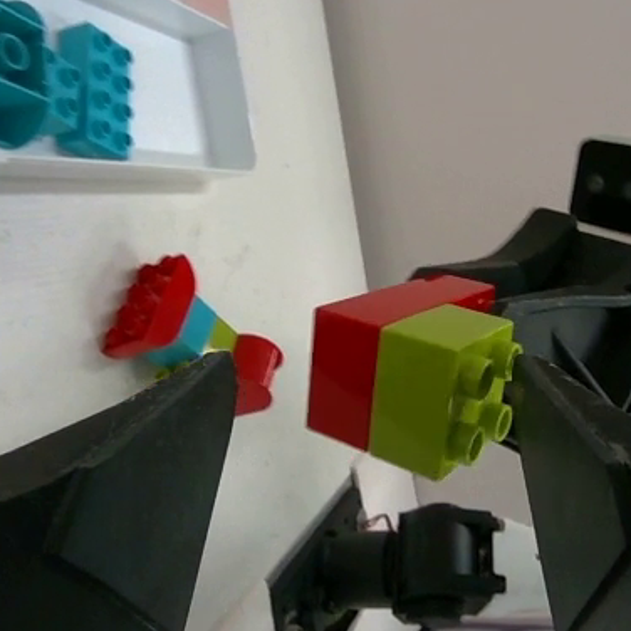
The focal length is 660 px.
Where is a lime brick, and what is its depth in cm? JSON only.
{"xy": [447, 356], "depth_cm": 14.1}
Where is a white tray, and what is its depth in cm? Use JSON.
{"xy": [190, 104], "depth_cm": 44.9}
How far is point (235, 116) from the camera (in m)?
0.457
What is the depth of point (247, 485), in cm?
46.5
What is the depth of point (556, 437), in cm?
11.1
